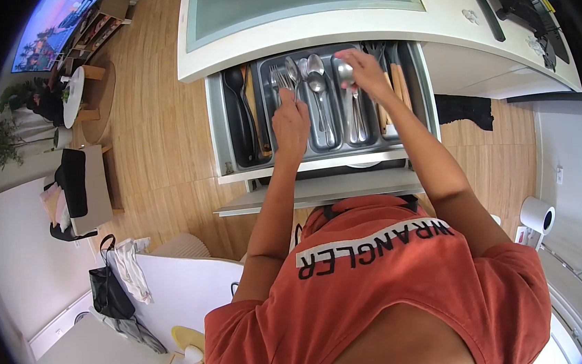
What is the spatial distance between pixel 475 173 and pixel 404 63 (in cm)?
117.5

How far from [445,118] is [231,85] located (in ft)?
4.157

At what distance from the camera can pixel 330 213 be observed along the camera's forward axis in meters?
0.413

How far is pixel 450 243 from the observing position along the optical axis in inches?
6.09

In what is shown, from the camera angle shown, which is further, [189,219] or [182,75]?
[189,219]

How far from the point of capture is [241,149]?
532 mm

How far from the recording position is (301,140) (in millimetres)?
356

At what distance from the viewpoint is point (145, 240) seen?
0.795 metres

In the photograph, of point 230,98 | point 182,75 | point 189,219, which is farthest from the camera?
point 189,219

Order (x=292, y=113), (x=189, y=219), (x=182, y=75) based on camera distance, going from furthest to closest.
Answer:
1. (x=189, y=219)
2. (x=182, y=75)
3. (x=292, y=113)

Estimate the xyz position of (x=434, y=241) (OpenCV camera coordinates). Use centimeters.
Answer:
(14.0, 5.6, 16.6)

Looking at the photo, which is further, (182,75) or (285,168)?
(182,75)

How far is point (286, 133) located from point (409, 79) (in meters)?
0.358

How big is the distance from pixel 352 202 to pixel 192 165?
134.1cm

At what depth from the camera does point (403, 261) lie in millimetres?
165

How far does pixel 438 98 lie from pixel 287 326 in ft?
4.653

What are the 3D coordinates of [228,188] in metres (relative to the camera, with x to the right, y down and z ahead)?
(-0.409, 0.040, 1.353)

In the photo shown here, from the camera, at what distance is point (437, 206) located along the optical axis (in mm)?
288

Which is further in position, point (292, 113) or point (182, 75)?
point (182, 75)

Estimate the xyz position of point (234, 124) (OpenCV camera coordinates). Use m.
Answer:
(-0.145, -0.146, 0.513)

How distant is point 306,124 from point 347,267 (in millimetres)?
254

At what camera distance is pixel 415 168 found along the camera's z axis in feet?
1.033

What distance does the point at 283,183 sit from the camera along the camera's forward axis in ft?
1.190
